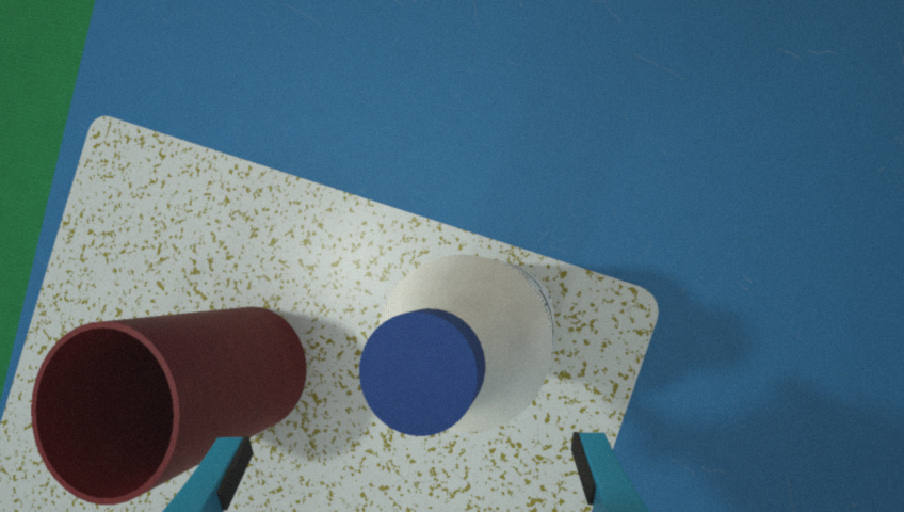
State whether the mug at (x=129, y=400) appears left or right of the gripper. left
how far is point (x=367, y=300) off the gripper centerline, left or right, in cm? 4.2 centimetres left
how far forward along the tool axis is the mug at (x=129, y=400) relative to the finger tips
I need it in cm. about 12.5 centimetres
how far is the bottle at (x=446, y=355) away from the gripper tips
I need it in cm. about 3.0 centimetres
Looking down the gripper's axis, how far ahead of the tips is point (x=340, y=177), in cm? about 21.9 centimetres
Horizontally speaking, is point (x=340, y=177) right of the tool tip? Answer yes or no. no
